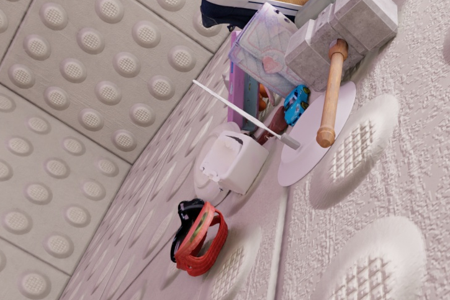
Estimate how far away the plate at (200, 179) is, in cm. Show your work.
Edges: (223, 123), (206, 201)
Real size parallel to the image plane ~ 16.3 cm
Apparent size = sqrt((223 - 206)**2 + (201 - 123)**2) = 80 px
Focal length ~ 570 px
Depth = focal length * real size / apparent size = 570 * 16.3 / 80 = 116.1 cm
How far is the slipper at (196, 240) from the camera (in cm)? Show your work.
Edges: (198, 198), (198, 276)
Real size parallel to the image plane ~ 12.6 cm
Apparent size = 276 - 198 = 78 px
Depth = focal length * real size / apparent size = 570 * 12.6 / 78 = 92.1 cm
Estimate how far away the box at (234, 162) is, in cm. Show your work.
Edges: (251, 137), (220, 187)
Real size parallel to the image plane ~ 10.5 cm
Apparent size = sqrt((251 - 220)**2 + (187 - 137)**2) = 59 px
Depth = focal length * real size / apparent size = 570 * 10.5 / 59 = 101.4 cm
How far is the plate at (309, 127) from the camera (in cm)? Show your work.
Edges: (351, 81), (278, 183)
Real size parallel to the image plane ~ 18.9 cm
Apparent size = sqrt((351 - 278)**2 + (183 - 81)**2) = 125 px
Depth = focal length * real size / apparent size = 570 * 18.9 / 125 = 86.2 cm
